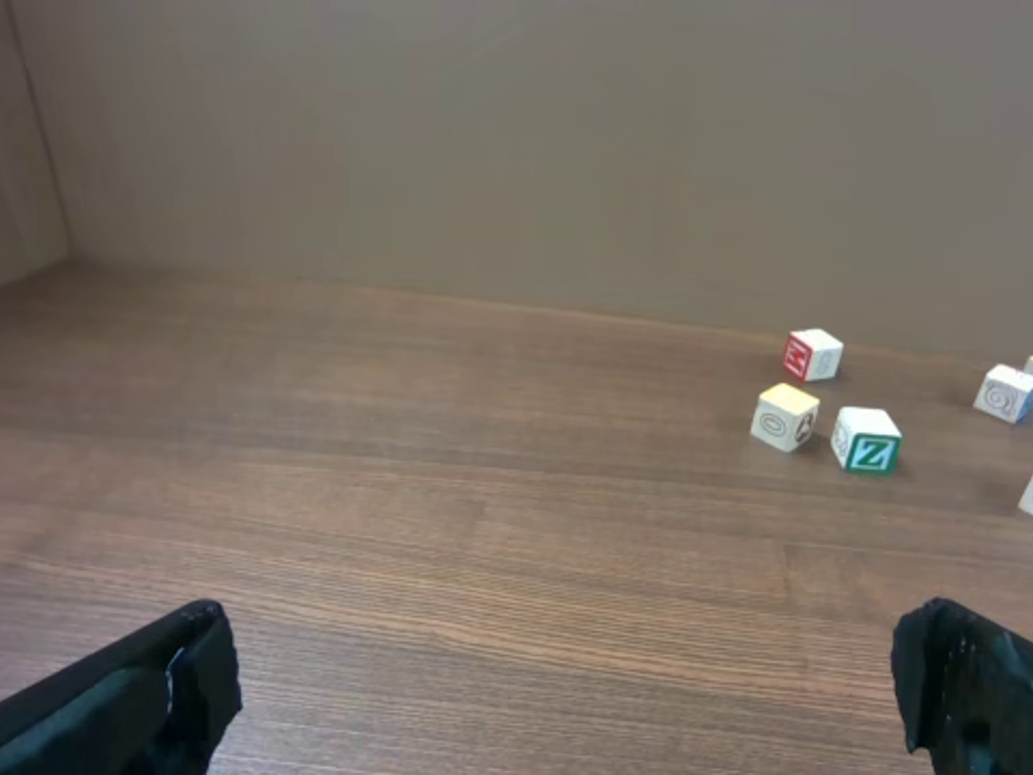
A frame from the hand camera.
Query: How about the pale wooden cube at (784, 418), does it exceed 8 centimetres across?
[1] No [2] Yes
Result: 1
Query: For this image, determine the depth of the pale wooden cube at (784, 418).
[1] 45.1 centimetres [2] 29.3 centimetres
Result: 1
